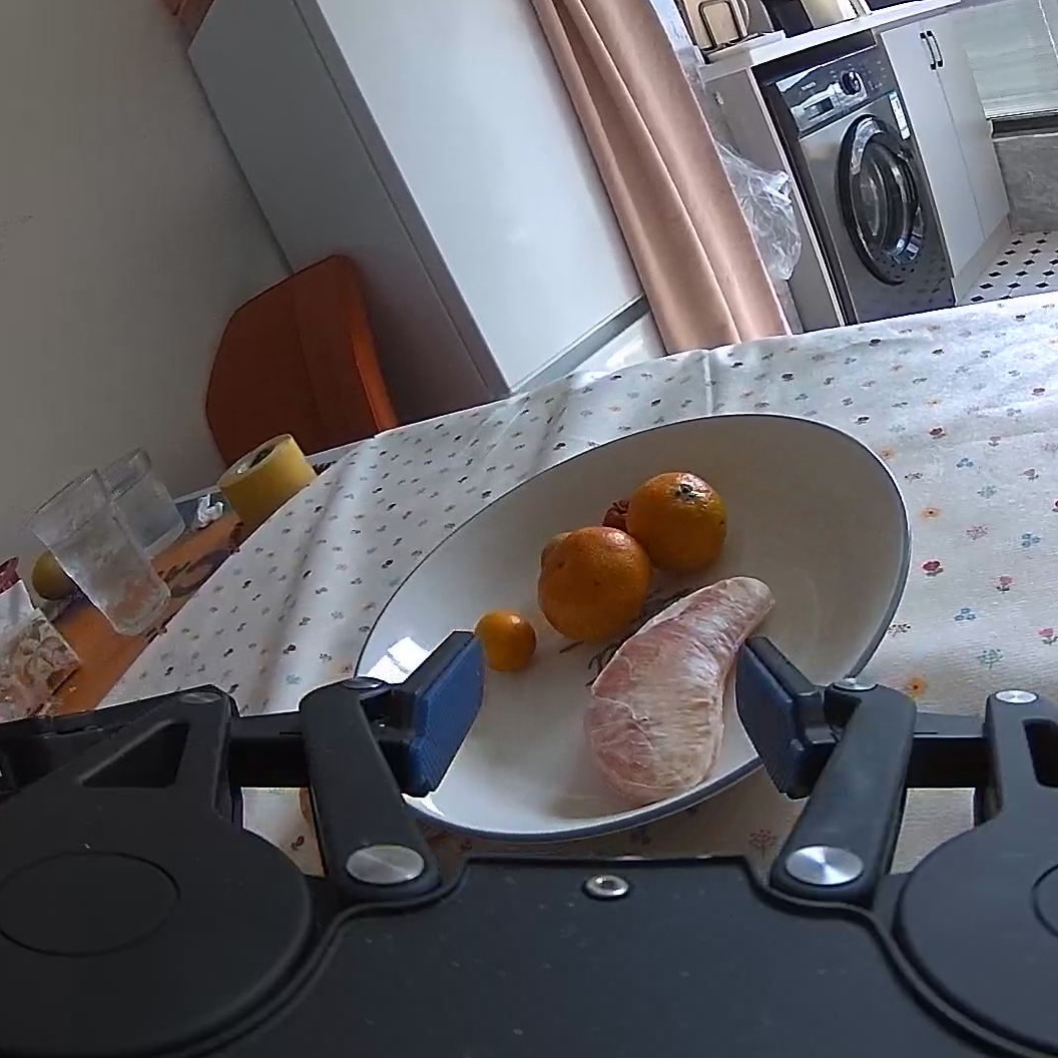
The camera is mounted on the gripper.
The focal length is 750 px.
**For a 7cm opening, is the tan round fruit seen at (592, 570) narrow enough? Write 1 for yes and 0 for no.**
1

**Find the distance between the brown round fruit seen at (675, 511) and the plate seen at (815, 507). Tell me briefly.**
About 5.1cm apart.

